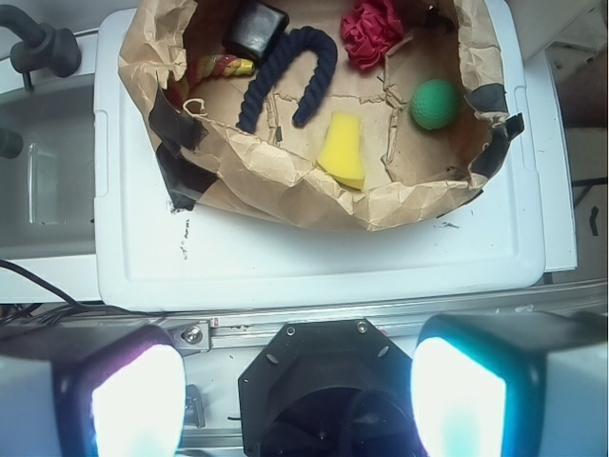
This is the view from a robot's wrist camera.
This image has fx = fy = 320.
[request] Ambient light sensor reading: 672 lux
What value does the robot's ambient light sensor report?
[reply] The ambient light sensor reports 672 lux.
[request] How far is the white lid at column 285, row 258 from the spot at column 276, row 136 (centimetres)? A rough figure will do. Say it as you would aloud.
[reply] Eleven centimetres.
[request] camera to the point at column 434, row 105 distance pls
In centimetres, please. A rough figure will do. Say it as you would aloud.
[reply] Twenty-five centimetres.
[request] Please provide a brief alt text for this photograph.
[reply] Paper bag of assorted small objects
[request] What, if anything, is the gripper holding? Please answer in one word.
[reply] Nothing
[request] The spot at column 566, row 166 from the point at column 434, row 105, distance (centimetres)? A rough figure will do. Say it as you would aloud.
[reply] Fifteen centimetres.
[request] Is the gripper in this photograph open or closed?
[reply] The gripper is open.
